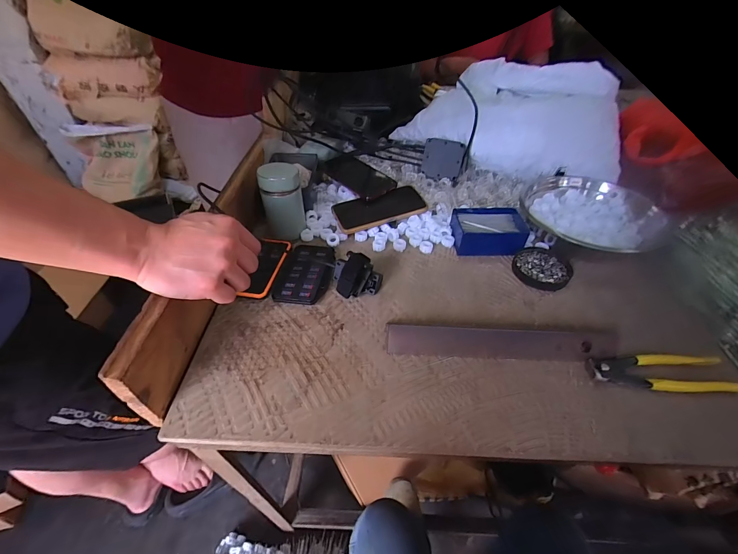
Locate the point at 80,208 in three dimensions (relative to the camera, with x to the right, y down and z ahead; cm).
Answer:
(-25.1, -5.9, 28.9)

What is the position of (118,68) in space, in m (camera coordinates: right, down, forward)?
(-1.304, -1.085, 1.734)

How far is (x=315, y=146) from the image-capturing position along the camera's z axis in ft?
2.380

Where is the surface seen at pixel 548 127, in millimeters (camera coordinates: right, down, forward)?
(328, -274, 609)

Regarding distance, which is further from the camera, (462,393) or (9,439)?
(9,439)

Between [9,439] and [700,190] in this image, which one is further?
[700,190]

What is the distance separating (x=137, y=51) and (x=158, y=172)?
23.63 inches

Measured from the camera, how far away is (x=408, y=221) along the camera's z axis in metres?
0.594

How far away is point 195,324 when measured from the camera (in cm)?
42.8

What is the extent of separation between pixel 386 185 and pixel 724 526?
118.1cm

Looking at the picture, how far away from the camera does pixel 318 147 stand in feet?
2.385

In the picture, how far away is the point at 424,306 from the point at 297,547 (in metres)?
0.743

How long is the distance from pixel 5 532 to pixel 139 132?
1.761m

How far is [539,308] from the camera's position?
484 mm

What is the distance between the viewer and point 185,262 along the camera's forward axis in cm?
34.6

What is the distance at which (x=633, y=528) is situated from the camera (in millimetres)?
972

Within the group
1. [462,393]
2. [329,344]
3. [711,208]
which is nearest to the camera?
[462,393]

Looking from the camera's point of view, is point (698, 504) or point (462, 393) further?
point (698, 504)

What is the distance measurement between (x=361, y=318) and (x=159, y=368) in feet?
0.797

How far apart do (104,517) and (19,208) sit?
1.083m

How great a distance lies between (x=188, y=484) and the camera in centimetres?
94.3

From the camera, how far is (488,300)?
492mm

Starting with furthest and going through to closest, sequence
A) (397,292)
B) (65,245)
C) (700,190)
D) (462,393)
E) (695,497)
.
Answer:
(695,497), (700,190), (397,292), (462,393), (65,245)
